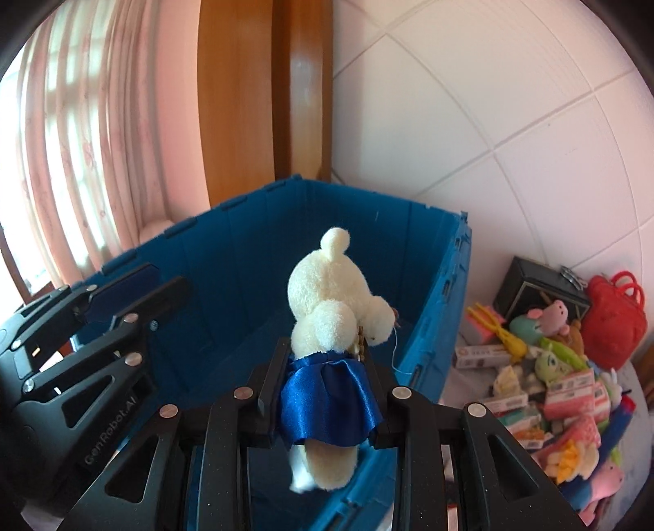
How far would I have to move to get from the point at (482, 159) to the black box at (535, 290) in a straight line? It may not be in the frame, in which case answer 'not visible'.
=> That's roughly 38.2 cm.
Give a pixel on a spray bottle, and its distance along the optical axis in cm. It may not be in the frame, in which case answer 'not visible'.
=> not visible
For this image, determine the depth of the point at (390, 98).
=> Estimated at 57.8 cm.
